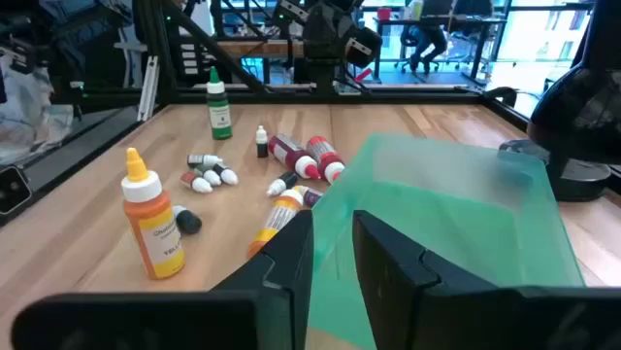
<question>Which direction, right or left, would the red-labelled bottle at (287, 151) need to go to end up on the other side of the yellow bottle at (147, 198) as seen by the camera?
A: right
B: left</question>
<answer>B: left</answer>
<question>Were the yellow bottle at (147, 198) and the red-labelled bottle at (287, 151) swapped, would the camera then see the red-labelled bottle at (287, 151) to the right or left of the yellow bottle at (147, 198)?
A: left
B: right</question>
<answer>A: left</answer>
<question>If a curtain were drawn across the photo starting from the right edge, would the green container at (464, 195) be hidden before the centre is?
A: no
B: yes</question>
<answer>B: yes</answer>
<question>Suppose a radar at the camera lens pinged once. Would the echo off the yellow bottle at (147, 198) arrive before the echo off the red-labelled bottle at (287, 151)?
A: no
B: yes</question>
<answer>B: yes</answer>
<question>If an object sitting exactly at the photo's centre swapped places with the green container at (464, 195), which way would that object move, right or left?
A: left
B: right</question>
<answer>B: right</answer>
